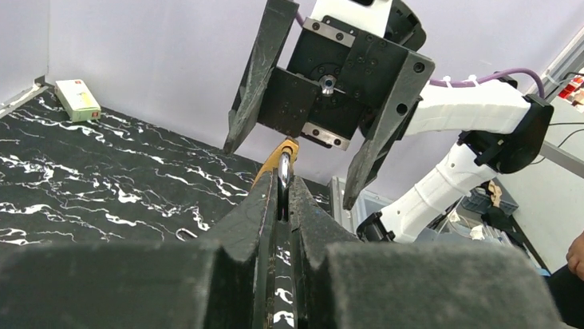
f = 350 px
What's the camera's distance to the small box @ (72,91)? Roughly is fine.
75 cm.
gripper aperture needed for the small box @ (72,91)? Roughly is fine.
6 cm.
